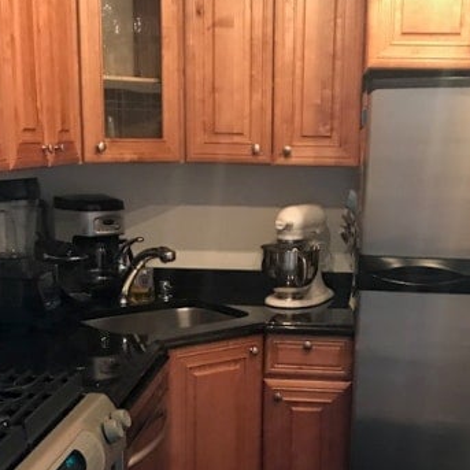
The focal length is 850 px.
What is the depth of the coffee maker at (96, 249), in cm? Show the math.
Opposite edges: (82, 193), (82, 299)
Physical span ~ 37.7 cm
Span in pixels = 299 - 193 = 106 px
Distance from the camera = focal length * physical span / span in pixels = 850 * 37.7 / 106 = 302.3 cm
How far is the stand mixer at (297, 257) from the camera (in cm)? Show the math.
Opposite edges: (292, 205), (298, 309)
Physical span ~ 37.0 cm
Span in pixels = sqrt((298 - 292)**2 + (309 - 205)**2) = 104 px
Distance from the camera = focal length * physical span / span in pixels = 850 * 37.0 / 104 = 302.4 cm
